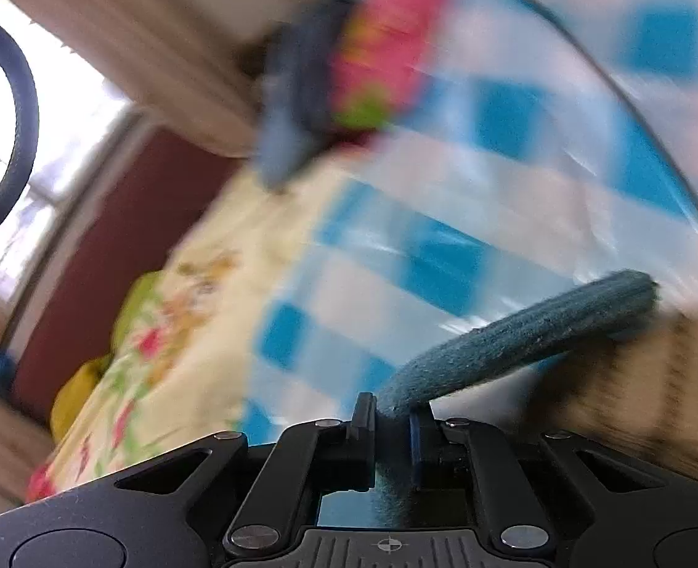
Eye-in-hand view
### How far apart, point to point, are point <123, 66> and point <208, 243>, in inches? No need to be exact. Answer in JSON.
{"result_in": 47}

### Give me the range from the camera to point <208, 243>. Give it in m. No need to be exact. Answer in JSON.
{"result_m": 0.92}

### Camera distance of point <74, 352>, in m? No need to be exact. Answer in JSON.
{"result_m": 1.86}

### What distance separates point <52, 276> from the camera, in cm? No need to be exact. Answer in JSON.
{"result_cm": 189}

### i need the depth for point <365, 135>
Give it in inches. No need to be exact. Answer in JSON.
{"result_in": 20}

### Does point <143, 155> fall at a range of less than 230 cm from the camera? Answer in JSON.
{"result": true}

